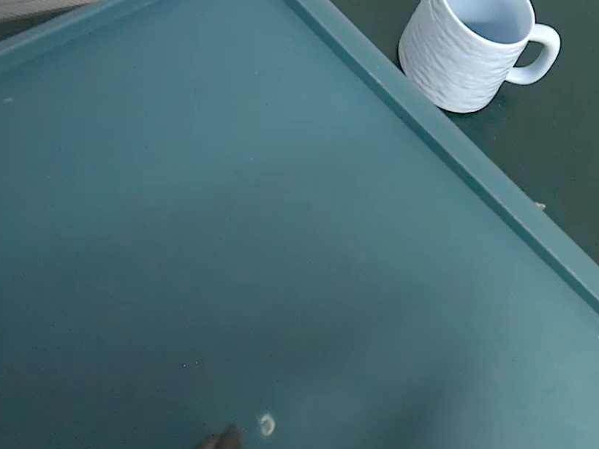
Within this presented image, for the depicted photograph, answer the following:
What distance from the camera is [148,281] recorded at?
13.5 cm

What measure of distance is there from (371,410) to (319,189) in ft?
0.187

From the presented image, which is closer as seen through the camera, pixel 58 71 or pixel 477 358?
pixel 477 358

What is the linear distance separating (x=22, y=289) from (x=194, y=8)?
86 millimetres

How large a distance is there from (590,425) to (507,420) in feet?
0.079

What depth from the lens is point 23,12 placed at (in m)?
0.403

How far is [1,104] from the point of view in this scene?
15.1cm

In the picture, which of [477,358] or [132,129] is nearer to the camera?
[477,358]

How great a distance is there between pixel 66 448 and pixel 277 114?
89mm

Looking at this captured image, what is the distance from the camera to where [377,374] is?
0.126 metres

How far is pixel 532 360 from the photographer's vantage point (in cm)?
12.6

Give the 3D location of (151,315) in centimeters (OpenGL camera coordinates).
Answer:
(-3.2, -2.0, -13.2)

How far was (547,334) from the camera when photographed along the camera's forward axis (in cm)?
12.8

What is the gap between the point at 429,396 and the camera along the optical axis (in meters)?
0.124

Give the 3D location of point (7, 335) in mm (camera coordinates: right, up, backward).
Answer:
(-60, -22, -132)

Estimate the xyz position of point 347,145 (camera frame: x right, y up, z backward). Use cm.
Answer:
(1.5, 2.2, -14.8)

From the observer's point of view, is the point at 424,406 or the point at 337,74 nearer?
the point at 424,406

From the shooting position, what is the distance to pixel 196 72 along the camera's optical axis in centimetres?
15.5

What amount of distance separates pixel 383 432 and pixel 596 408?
0.193 feet

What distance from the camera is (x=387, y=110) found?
15.1 centimetres

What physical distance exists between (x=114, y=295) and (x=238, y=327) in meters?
0.029
